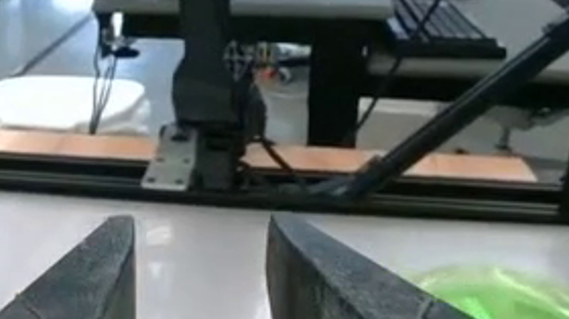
Question: Which is the more distant of pixel (393, 131) and pixel (346, 226)?
Answer: pixel (393, 131)

Question: Please tell me the depth of pixel (401, 23) as seen from the camera. [centimetres]
Answer: about 109.1 centimeters

Question: Need to know if pixel (468, 277) is further from the camera than pixel (153, 31).
Answer: no

Question: Estimate how far pixel (106, 112) lies from pixel (401, 23) in the physical scene. [centimetres]
Answer: about 61.3 centimeters

